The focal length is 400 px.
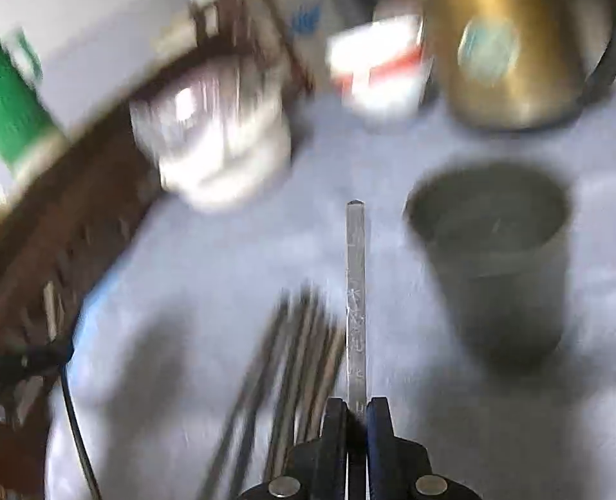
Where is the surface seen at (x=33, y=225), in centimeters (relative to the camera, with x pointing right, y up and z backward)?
(-39.6, 4.9, -47.0)

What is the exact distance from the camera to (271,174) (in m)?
0.485

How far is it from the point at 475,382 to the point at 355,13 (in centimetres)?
269.9

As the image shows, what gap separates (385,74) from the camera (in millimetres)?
393

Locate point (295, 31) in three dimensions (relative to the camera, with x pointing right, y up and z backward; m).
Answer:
(-0.086, 1.091, -1.759)

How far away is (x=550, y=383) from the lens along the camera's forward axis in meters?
0.184

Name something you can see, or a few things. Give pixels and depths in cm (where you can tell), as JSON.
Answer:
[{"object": "white mug", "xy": [384, 64], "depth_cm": 38.8}, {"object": "glass jar", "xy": [217, 135]}, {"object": "gold kettle", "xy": [513, 38], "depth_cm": 27.0}, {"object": "dark cup", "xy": [494, 263], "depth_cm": 14.2}]

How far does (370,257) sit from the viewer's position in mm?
323

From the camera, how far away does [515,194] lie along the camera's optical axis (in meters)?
0.175

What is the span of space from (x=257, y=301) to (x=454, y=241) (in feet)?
0.650

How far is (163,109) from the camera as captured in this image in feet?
1.408

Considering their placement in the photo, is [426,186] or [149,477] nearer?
[426,186]

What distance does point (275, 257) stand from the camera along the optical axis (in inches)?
15.05

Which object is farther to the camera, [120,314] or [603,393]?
[120,314]

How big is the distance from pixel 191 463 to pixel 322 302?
16.5cm

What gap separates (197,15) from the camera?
1.396 meters

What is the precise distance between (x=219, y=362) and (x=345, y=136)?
323 millimetres

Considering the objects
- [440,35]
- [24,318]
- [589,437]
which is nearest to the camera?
[589,437]
